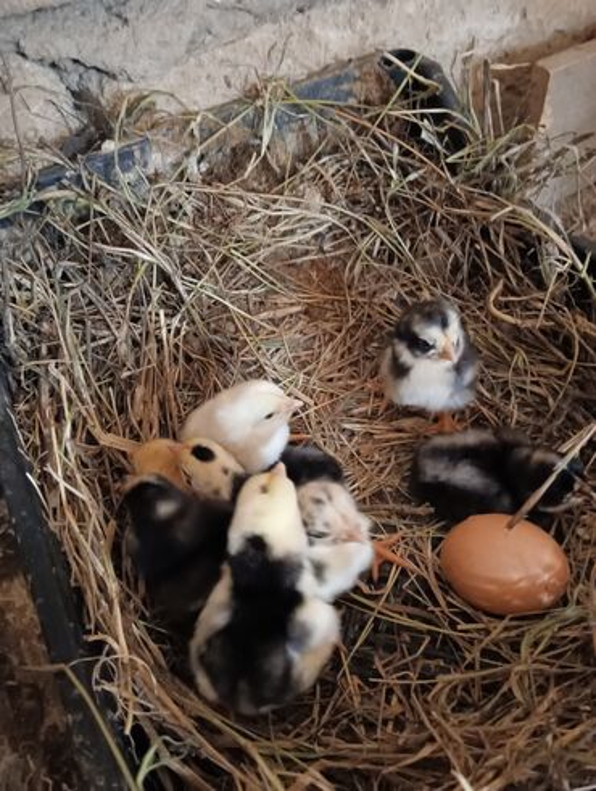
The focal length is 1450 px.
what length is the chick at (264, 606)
99 millimetres
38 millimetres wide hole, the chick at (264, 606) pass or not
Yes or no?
No
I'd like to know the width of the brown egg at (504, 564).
39 millimetres
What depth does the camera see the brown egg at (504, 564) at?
607 millimetres
